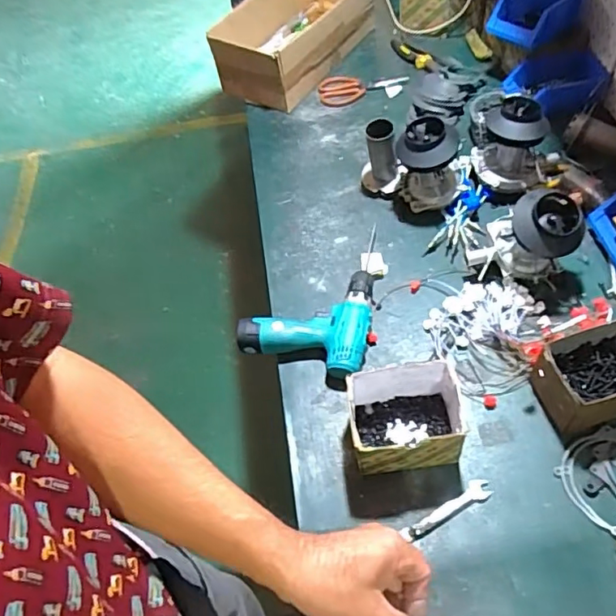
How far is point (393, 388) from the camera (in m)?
0.687
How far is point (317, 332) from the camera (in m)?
0.859
